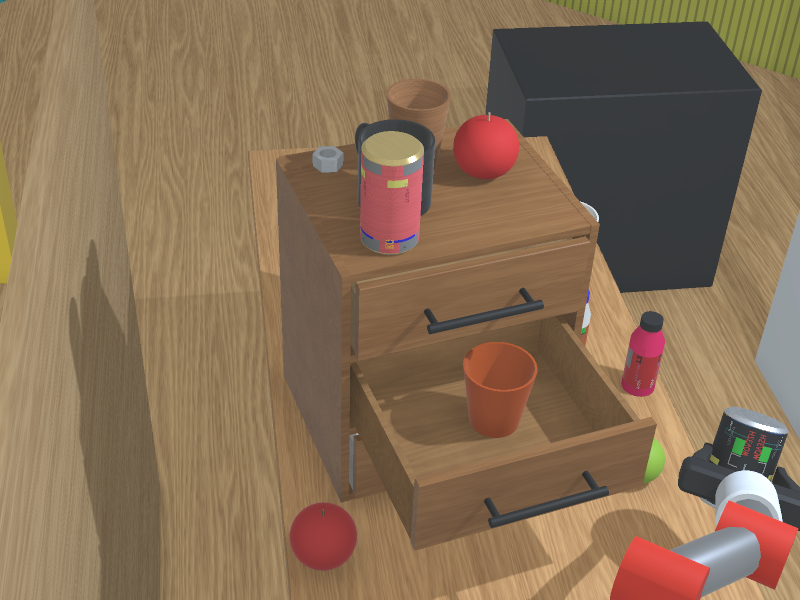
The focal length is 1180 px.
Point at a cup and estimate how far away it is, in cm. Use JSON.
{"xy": [499, 374], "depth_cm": 142.6}
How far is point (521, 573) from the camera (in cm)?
141.1
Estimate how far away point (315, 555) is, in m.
1.36
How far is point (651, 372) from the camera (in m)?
1.63
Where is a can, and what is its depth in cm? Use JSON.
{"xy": [391, 192], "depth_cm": 124.1}
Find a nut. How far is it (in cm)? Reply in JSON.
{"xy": [327, 159], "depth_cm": 141.3}
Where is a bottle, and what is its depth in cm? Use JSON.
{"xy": [644, 356], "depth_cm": 161.2}
